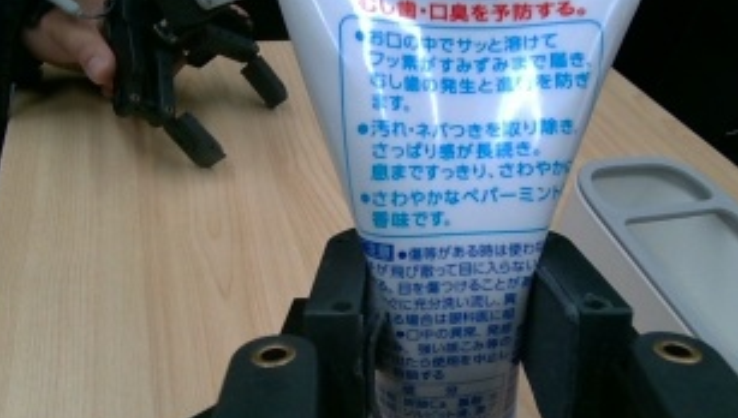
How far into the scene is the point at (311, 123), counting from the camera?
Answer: 44.4 cm
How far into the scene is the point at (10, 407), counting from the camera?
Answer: 24.8 cm
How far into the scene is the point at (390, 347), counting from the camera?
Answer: 8.8 cm
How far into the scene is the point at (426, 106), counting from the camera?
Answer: 7.6 cm
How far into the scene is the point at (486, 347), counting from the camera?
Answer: 8.7 cm
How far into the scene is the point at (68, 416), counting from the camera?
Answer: 24.6 cm
